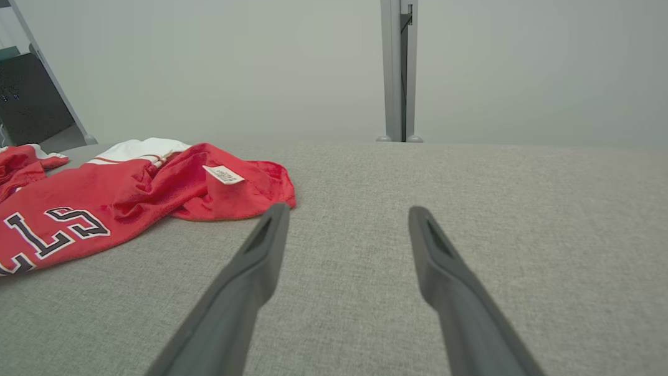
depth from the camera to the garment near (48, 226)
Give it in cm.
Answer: approximately 26.8 cm
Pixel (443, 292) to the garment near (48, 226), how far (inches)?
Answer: approximately 13.3 in
